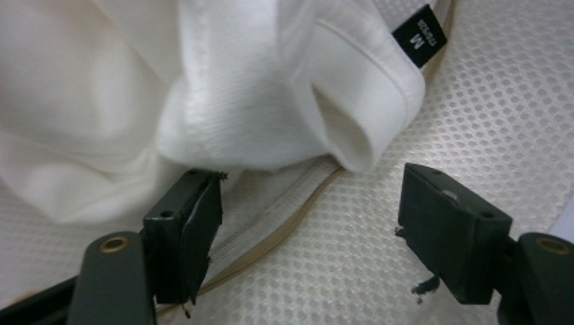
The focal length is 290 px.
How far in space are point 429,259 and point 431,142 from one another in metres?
0.078

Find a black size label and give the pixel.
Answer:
[421,35]

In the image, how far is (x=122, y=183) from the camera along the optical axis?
0.315 feet

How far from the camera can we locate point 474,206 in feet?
0.218

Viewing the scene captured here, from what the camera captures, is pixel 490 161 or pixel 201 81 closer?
pixel 201 81

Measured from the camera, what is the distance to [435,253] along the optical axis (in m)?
0.075

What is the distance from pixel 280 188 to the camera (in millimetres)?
132

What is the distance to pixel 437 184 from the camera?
78mm

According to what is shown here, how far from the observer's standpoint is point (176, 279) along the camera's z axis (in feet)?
0.219

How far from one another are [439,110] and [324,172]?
66 millimetres

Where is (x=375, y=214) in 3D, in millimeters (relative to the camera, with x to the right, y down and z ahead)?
(39, 23, 129)

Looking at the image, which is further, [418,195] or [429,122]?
[429,122]

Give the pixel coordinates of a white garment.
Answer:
[257,87]

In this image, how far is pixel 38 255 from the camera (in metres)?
0.107

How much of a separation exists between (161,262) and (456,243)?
0.067m

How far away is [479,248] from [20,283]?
153mm

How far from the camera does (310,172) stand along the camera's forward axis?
0.135m

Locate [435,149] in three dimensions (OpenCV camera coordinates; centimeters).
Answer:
(7.0, -0.6, 13.8)

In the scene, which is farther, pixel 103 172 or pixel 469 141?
pixel 469 141
